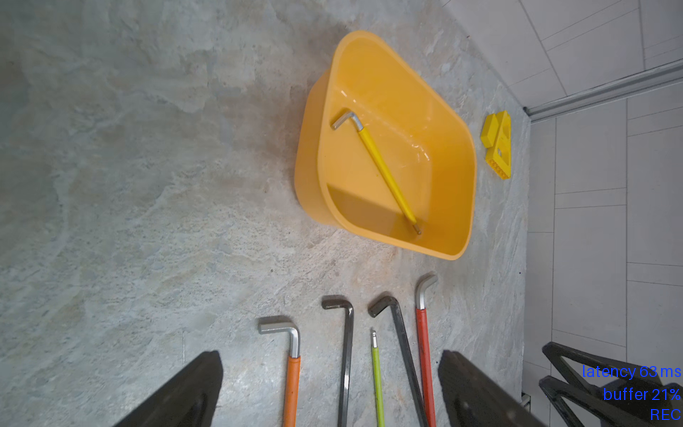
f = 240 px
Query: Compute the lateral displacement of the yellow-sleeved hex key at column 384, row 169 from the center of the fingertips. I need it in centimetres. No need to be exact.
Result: 6 centimetres to the right.
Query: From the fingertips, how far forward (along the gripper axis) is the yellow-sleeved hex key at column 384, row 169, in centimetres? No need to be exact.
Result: 22 centimetres.
